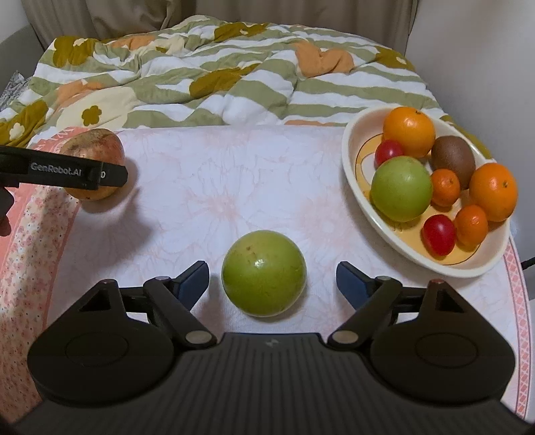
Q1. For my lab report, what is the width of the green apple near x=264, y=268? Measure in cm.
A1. About 4.9cm, judging by the image.

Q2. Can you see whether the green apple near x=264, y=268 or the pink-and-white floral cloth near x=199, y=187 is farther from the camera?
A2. I'd go with the pink-and-white floral cloth.

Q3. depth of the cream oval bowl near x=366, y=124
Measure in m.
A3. 0.233m or so.

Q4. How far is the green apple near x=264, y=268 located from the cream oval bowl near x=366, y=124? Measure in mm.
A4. roughly 187mm

